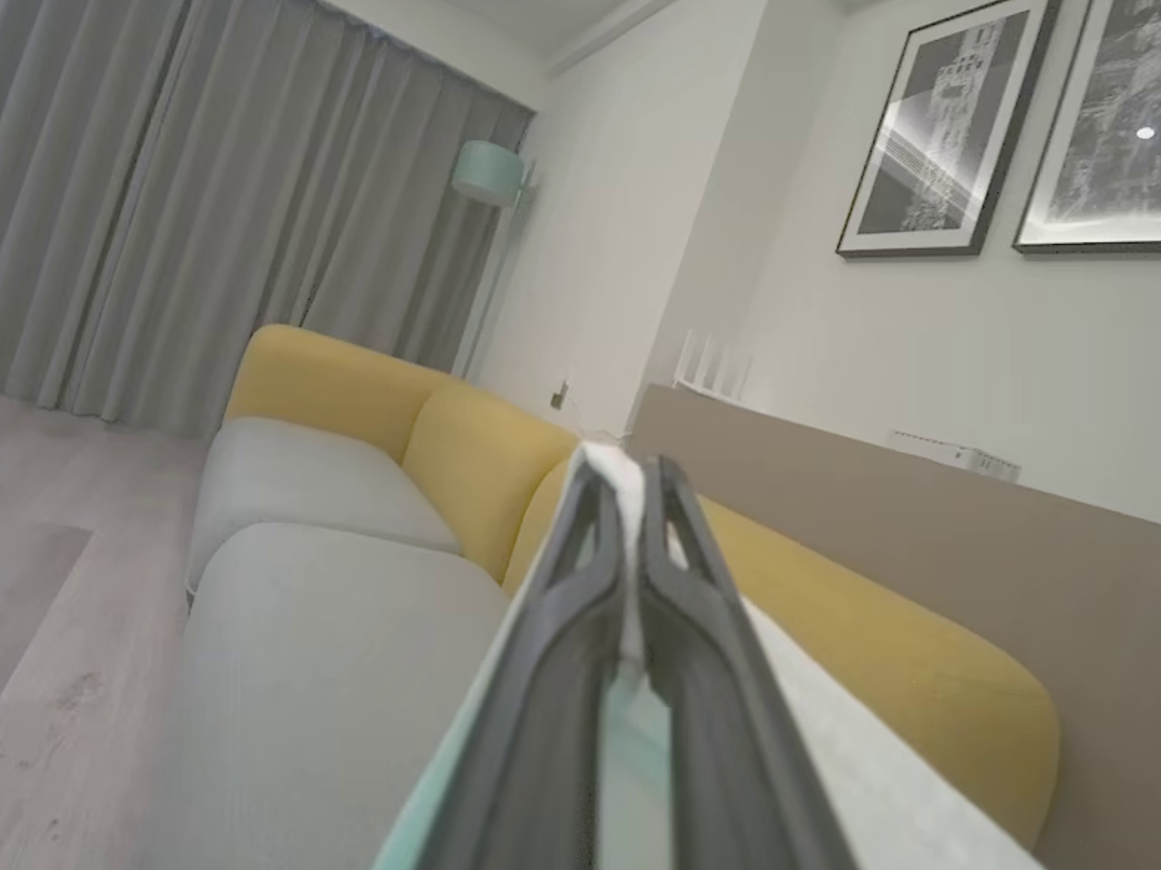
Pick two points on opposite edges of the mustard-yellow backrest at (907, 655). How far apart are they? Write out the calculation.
Physical span ≈ 54.8 cm
Opposite edges: (753, 521), (1054, 783)
Span in pixels = √((1054 − 753)² + (783 − 521)²) = 399 px
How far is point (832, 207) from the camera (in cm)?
198.4
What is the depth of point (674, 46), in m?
2.50
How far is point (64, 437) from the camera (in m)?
2.65
